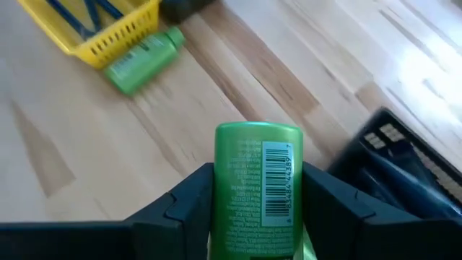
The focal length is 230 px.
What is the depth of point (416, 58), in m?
0.338
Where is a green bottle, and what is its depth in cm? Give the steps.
Position in the image: (257, 224)
Opposite edges: (214, 191), (300, 191)
Span in the image = 300 − 214 = 86 px
Real span ≈ 3.3 cm
Distance = focal length × real span ÷ span in the image = 230 × 3.3 ÷ 86 = 8.8 cm
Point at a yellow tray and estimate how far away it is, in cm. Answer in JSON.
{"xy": [98, 50], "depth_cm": 23.7}
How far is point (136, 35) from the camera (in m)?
0.263
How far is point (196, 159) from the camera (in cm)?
26.0
